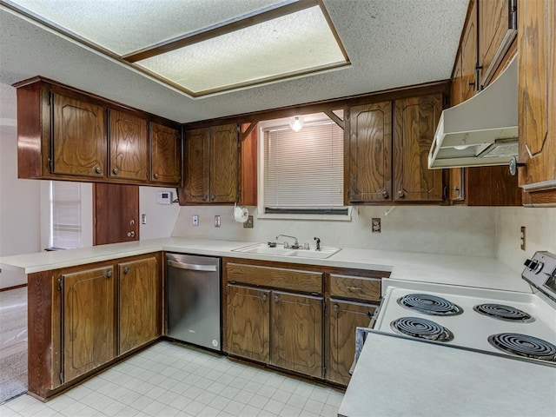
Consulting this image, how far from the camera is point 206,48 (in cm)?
172

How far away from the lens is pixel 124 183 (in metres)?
2.63

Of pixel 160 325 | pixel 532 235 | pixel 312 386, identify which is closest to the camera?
pixel 532 235

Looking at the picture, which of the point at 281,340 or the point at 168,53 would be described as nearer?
the point at 168,53

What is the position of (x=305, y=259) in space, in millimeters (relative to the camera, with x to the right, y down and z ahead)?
(203, 377, 2123)

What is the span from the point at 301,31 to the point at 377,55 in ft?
1.59

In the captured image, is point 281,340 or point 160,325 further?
point 160,325

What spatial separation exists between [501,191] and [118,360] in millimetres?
2955

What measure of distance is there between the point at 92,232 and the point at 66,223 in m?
0.85

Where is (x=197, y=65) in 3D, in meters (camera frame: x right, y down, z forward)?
(-0.54, -0.96, 1.93)

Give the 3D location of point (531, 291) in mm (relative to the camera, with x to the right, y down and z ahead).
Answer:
(1174, 385, 1328)

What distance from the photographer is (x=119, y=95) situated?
229 centimetres

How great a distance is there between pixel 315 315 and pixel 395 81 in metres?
1.79

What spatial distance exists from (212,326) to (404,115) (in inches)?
91.6

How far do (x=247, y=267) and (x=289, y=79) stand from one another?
1.46m

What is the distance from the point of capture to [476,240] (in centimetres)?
220

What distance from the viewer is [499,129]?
2.74 ft

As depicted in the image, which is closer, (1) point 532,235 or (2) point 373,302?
(1) point 532,235

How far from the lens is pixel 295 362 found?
7.09 ft

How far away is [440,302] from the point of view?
1300mm

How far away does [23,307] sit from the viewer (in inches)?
142

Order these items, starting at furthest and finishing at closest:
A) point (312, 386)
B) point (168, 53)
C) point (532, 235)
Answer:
point (312, 386) > point (168, 53) > point (532, 235)

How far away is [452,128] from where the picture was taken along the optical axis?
2.83 ft
